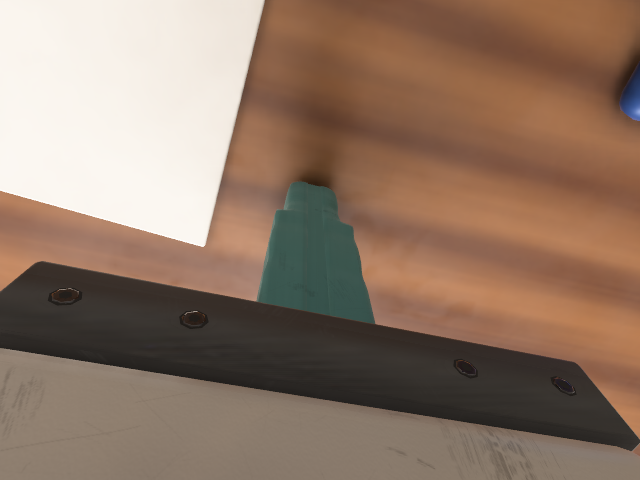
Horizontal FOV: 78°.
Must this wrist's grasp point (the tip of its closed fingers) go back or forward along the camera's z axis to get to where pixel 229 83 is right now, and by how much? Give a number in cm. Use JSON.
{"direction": "back", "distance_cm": 2.5}

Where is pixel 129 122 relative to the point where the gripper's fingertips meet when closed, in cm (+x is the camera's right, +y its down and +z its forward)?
(-7.5, -3.5, -1.9)

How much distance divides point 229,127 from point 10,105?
0.292 ft

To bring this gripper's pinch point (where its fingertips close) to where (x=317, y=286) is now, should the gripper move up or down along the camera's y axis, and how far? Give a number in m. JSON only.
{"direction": "down", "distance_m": 0.028}

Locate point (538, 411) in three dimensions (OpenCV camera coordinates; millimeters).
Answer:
(38, 30, 69)

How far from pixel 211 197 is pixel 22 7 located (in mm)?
97

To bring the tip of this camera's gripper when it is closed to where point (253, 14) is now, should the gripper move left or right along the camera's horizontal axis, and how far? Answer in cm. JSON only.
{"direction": "left", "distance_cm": 1.9}

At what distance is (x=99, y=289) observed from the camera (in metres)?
0.068

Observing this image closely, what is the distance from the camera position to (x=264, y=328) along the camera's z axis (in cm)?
7.0

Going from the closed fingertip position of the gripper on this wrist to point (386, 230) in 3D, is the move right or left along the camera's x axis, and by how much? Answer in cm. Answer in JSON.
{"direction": "right", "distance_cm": 3.9}

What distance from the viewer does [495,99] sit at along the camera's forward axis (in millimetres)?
169

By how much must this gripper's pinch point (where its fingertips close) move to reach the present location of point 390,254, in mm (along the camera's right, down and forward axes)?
(42, 22, 18)

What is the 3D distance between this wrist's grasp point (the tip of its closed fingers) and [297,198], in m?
0.026

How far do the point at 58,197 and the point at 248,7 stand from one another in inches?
4.71

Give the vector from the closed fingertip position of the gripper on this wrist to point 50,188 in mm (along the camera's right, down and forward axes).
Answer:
(-116, -8, -7)

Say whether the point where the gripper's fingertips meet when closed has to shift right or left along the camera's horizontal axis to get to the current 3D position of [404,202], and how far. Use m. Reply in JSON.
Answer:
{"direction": "right", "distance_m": 0.046}

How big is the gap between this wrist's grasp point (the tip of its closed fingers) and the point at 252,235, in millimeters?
32

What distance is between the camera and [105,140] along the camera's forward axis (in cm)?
16.9

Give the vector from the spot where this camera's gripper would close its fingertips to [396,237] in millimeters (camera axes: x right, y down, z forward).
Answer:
(44, 14, 13)

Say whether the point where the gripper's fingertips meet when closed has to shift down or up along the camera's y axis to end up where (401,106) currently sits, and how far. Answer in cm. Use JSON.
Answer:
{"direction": "up", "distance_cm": 4.2}
